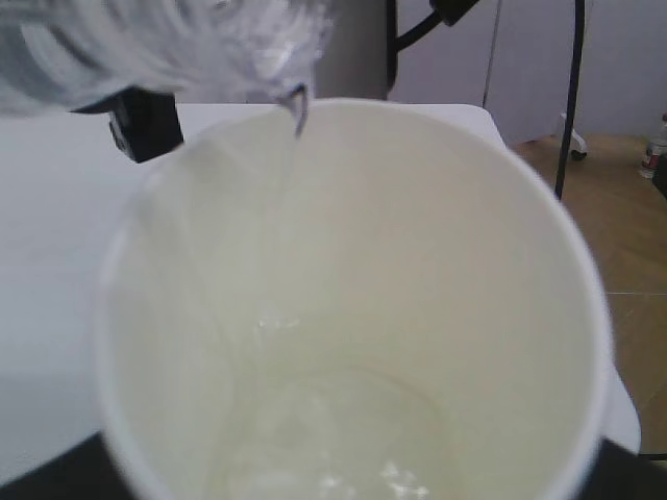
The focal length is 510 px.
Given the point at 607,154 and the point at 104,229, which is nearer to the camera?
the point at 104,229

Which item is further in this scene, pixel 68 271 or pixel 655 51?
pixel 655 51

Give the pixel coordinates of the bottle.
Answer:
(156, 41)

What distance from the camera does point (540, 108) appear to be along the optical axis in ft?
5.399

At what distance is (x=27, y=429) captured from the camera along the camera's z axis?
0.231 meters

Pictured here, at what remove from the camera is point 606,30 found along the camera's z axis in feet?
5.324

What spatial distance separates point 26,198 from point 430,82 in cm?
129.6

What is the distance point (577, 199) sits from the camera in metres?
1.666

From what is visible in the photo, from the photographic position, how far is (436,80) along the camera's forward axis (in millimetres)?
1510

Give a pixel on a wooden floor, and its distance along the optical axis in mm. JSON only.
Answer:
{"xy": [637, 208], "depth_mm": 1614}

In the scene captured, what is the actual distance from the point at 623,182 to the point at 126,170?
5.728ft

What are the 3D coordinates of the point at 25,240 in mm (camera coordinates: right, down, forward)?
(-209, 5, 351)

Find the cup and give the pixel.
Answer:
(364, 271)

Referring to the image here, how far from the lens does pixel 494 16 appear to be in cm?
142.3

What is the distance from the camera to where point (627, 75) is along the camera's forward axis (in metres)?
1.731

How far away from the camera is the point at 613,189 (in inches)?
67.16

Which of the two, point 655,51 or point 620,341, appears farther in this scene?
point 655,51

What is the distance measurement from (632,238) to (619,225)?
0.213 feet

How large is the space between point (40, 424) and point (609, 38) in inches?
73.45

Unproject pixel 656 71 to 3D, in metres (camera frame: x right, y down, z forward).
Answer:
(1.084, -0.543, 1.737)
